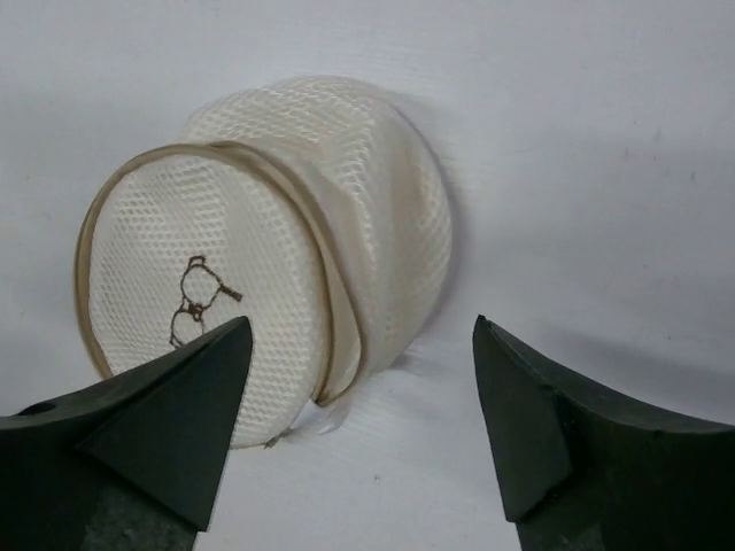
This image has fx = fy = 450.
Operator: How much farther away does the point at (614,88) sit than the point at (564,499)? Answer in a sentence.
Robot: From the viewpoint, the point at (614,88) is farther than the point at (564,499) by approximately 0.12 metres.
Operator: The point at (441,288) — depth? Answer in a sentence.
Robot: The point at (441,288) appears at a camera distance of 0.23 metres.
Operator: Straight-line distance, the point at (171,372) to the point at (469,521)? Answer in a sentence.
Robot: The vector from the point at (171,372) to the point at (469,521) has a length of 0.20 metres.
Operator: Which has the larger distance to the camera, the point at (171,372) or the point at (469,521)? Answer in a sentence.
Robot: Comparing the point at (171,372) with the point at (469,521), the object at greater depth is the point at (469,521).
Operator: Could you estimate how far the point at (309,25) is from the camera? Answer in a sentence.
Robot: Relative to the camera, the point at (309,25) sits at a depth of 0.24 metres.
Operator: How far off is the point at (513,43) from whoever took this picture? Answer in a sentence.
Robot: The point at (513,43) sits 0.21 metres from the camera.
